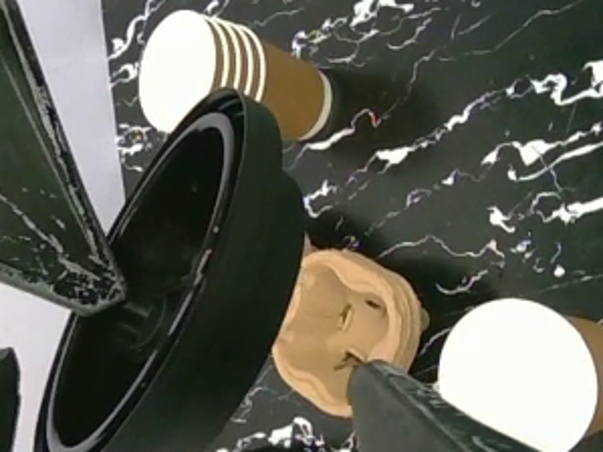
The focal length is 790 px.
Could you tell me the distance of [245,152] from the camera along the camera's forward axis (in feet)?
0.48

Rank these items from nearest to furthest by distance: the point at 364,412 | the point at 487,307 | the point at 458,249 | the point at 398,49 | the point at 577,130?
the point at 364,412 < the point at 487,307 < the point at 577,130 < the point at 458,249 < the point at 398,49

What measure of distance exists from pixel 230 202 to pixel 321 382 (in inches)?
17.29

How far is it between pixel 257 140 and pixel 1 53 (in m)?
0.07

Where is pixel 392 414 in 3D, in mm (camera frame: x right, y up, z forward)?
(13, -28, 117)

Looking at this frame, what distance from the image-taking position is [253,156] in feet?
0.48

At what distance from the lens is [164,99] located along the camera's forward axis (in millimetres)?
586

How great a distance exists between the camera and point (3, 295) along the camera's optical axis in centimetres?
70.9

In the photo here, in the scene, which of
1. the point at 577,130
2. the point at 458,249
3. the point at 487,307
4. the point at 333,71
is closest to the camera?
the point at 487,307

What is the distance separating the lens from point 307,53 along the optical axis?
0.68m

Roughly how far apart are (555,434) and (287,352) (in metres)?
0.22

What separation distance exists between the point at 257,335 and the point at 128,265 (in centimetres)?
6.3

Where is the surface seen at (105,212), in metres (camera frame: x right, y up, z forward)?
(-0.211, 0.014, 0.832)

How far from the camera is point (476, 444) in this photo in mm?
101

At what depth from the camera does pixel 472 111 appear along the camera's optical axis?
57.2cm

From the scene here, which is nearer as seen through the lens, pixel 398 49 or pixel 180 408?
pixel 180 408

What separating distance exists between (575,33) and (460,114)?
90mm

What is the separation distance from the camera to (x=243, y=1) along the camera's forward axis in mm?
747

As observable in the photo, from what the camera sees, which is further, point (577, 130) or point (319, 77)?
point (319, 77)

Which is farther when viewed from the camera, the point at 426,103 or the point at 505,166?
the point at 426,103

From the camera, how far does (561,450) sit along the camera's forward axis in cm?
41.2

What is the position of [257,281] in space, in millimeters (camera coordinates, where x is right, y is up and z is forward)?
(-8, -10, 142)
